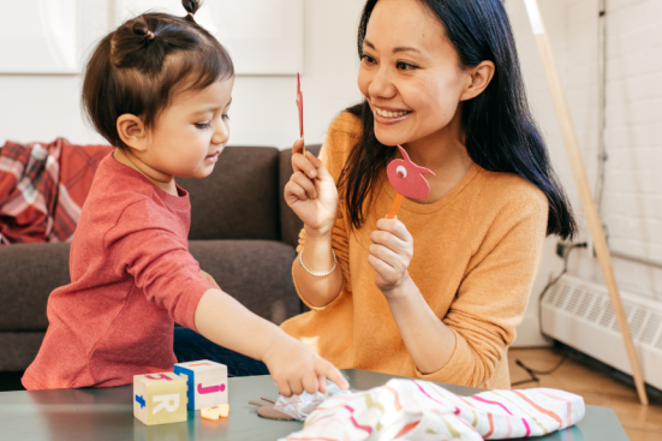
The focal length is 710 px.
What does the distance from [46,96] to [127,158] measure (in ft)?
7.98

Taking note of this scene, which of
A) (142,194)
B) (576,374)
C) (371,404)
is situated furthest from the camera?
(576,374)

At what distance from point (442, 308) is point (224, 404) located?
51cm

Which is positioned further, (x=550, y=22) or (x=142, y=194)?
(x=550, y=22)

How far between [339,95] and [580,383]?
5.39 feet

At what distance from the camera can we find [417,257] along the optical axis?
1260mm

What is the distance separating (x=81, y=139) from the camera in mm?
3223

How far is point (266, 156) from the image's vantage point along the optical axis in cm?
303

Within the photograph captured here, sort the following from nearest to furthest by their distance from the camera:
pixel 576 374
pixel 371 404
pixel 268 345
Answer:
pixel 371 404
pixel 268 345
pixel 576 374

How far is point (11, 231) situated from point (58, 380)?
2038 millimetres

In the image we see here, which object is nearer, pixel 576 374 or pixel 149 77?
pixel 149 77

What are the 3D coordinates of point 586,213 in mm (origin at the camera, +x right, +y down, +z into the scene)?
(896, -27, 2554)

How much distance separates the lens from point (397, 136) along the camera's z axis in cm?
113

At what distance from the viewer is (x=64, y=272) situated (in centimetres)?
224

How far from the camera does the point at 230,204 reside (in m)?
2.95

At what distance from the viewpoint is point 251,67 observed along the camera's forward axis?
3.31 m

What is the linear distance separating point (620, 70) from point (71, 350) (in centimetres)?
254

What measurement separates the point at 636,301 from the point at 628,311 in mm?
60

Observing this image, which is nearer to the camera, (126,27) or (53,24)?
(126,27)

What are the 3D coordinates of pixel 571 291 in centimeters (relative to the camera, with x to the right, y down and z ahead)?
(103, 30, 315)

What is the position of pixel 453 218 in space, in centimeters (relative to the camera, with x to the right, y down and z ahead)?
(21, 0, 124)

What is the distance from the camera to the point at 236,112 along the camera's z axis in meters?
3.34

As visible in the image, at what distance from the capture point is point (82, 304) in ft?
3.21
